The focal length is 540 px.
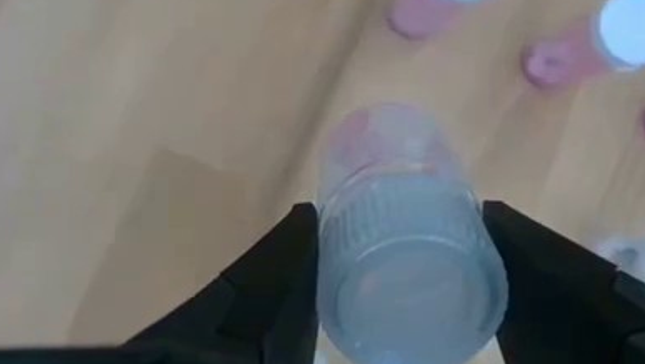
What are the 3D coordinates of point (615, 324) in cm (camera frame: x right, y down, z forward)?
(3.5, 1.7, 6.3)

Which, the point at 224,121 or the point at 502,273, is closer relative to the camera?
the point at 502,273

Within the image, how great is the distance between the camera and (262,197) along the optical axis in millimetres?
272

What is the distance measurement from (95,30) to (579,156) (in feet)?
0.782

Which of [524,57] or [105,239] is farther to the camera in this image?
[105,239]

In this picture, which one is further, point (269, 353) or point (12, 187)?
point (12, 187)

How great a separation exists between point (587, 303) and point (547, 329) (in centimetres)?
1.3

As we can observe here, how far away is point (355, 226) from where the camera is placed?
8.9 centimetres

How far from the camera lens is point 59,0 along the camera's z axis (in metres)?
0.264

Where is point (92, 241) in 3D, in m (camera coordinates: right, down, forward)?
(-0.108, 0.027, 0.263)

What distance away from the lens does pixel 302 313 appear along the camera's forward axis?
0.083 meters

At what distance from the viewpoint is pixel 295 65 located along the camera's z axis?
27.5 cm

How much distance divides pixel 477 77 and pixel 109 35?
17.8 cm

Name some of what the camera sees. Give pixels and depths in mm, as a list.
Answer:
- translucent pink plastic bottle [405,244]: 83 mm

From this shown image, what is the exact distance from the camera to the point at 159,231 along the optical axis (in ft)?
0.874

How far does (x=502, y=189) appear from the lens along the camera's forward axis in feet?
0.793

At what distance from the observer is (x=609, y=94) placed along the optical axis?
24.9 cm

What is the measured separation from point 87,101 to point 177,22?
2.26 inches
